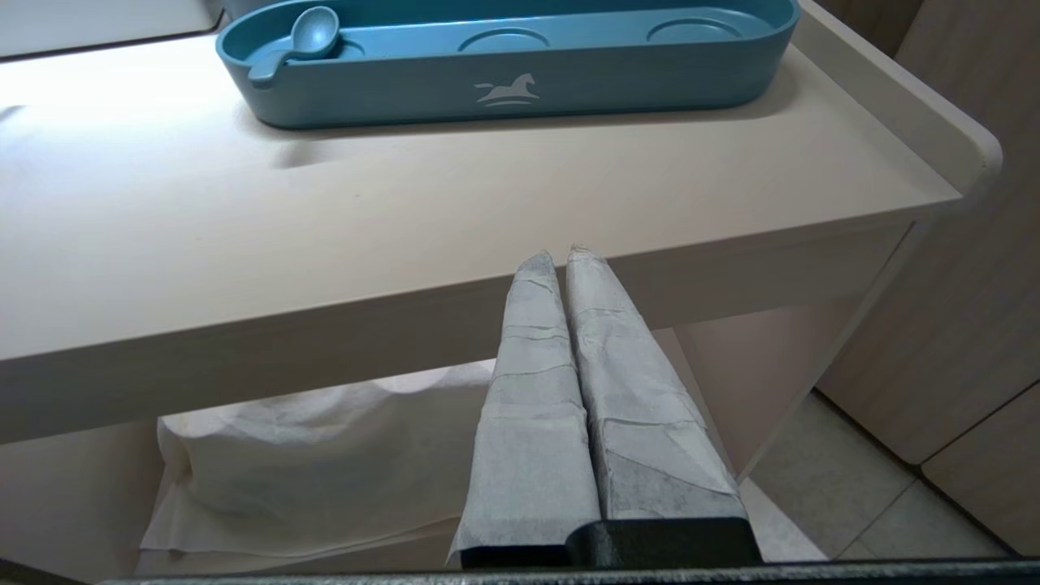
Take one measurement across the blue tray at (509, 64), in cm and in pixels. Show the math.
Actual size ≈ 37.7 cm
Edge pixels: (224, 64), (777, 64)
Size in pixels = 777 - 224 = 553 px
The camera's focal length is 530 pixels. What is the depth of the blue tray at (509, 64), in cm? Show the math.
Distance from the camera = focal length · actual size / size in pixels = 530 · 37.7 / 553 = 36.1 cm
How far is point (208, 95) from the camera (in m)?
0.428
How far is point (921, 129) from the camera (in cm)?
31.8
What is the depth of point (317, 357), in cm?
31.3
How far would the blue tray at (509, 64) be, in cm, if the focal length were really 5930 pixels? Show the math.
Distance from the camera = focal length · actual size / size in pixels = 5930 · 37.7 / 553 = 404.3 cm
